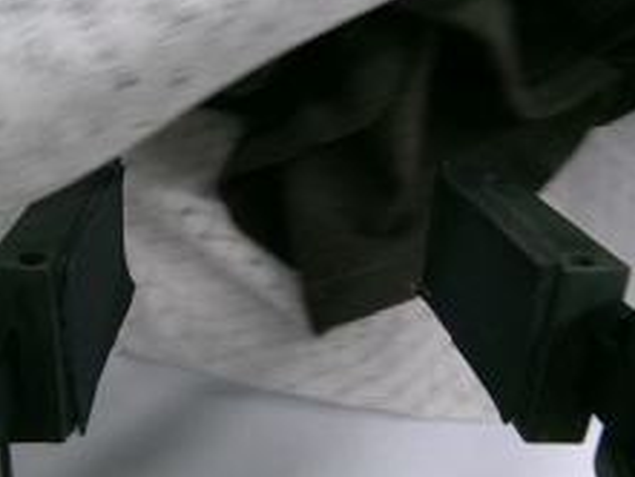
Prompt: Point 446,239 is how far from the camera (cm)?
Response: In camera coordinates, point 446,239 has a depth of 10.2 cm.

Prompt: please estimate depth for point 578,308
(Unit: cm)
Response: The estimated depth of point 578,308 from the camera is 7.8 cm.

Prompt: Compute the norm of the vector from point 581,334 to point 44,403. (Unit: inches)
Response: In the real scene, point 581,334 and point 44,403 are separated by 2.6 in, point to point.

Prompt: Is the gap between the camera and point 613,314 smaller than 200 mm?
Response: Yes.

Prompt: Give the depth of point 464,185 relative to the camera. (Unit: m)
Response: Point 464,185 has a depth from the camera of 0.100 m.

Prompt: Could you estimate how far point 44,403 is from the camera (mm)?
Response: Point 44,403 appears at a camera distance of 73 mm.

